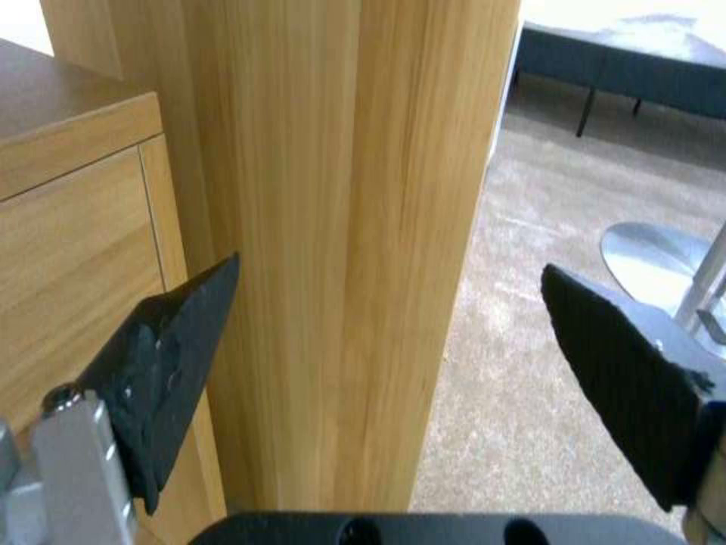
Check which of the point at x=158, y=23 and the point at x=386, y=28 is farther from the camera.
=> The point at x=158, y=23.
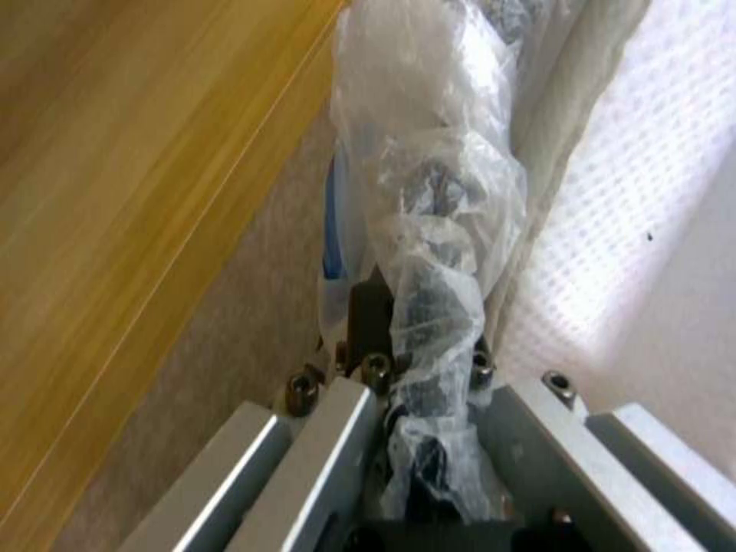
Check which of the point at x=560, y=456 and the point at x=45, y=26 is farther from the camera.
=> The point at x=45, y=26.
